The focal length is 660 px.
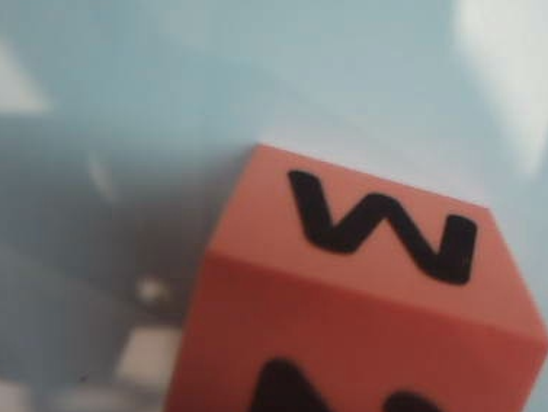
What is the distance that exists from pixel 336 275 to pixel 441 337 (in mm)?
18

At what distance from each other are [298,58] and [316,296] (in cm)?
5.7

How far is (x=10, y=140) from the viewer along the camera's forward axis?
14.6 centimetres

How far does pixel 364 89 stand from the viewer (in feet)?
0.438

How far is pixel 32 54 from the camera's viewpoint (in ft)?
0.455

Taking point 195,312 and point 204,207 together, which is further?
point 204,207

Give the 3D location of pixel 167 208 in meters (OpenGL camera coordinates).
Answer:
(-0.023, -0.001, -0.148)

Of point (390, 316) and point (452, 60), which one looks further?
point (452, 60)

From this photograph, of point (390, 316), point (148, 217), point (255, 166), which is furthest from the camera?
point (148, 217)

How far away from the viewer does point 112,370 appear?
165 millimetres

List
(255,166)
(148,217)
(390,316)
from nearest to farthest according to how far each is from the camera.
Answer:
(390,316) < (255,166) < (148,217)

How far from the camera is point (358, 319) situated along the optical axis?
0.096 metres

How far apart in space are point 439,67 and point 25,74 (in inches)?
3.29

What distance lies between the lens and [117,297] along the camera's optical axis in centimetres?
15.8

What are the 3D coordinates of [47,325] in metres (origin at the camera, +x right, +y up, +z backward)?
(-0.052, -0.028, -0.162)

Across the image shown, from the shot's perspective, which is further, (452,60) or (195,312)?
(452,60)

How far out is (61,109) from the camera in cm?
14.2

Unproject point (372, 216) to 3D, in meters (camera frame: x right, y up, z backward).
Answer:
(0.018, -0.002, -0.120)

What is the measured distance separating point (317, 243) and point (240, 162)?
4.3 cm

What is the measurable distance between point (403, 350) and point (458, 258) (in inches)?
0.94

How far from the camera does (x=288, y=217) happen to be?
0.110 metres

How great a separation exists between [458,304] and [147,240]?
3.07 inches

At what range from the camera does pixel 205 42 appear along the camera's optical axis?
134 mm
